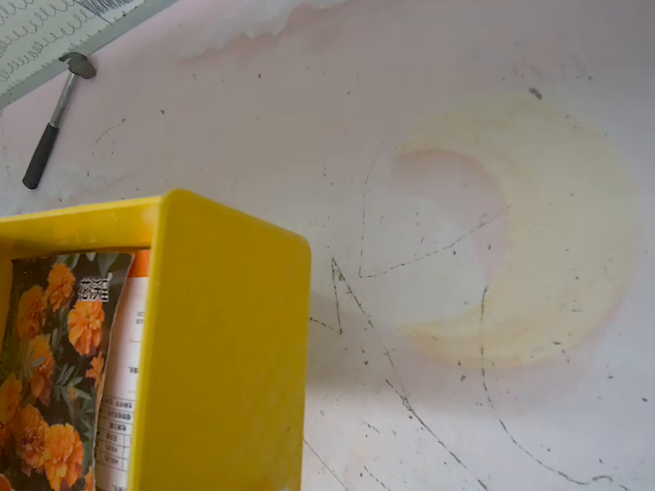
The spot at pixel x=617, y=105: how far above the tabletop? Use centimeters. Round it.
~0 cm
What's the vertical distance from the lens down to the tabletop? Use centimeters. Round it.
~28 cm
